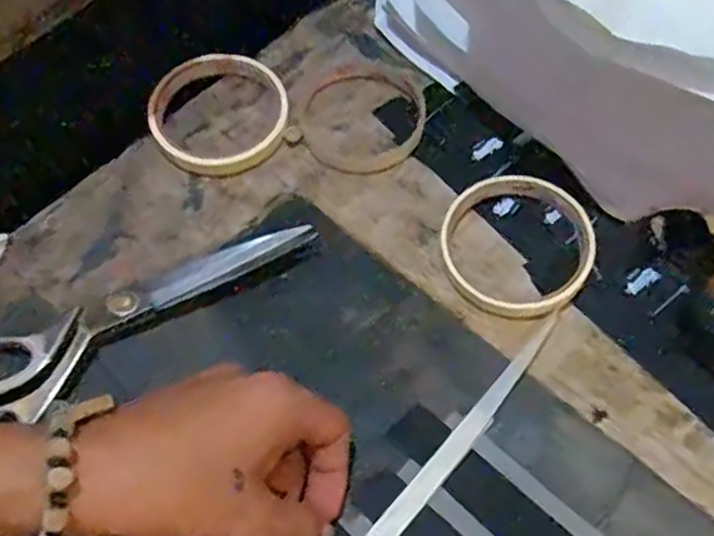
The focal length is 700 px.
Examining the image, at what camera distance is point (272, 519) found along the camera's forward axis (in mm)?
281

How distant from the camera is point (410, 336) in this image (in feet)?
1.264

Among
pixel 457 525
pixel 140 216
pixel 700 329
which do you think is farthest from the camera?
pixel 140 216

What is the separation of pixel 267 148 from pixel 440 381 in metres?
0.186

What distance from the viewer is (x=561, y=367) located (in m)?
0.373

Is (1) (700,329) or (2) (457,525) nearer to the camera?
(2) (457,525)

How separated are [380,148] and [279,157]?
64 millimetres

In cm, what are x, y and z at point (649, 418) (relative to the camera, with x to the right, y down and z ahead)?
(15.0, 7.7, 35.8)

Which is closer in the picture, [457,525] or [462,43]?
[457,525]

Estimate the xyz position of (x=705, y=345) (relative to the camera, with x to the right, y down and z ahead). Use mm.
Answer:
(189, 42, 379)

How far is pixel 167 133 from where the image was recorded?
1.493 ft

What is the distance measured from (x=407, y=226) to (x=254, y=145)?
11.2 cm

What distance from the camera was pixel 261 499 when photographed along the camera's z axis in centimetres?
27.9

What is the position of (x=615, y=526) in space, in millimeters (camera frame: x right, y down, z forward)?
(123, 123, 333)

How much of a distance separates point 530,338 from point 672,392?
0.078 metres

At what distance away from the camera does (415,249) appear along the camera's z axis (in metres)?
0.415

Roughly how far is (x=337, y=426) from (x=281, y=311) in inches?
3.66

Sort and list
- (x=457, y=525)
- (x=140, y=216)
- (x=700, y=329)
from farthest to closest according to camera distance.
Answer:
(x=140, y=216) > (x=700, y=329) > (x=457, y=525)

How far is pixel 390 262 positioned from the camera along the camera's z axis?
41.1 cm

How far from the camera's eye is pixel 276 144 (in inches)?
17.62

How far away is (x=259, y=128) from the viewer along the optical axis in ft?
1.482

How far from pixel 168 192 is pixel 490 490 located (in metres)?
0.254

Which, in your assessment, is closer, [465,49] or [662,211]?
[662,211]
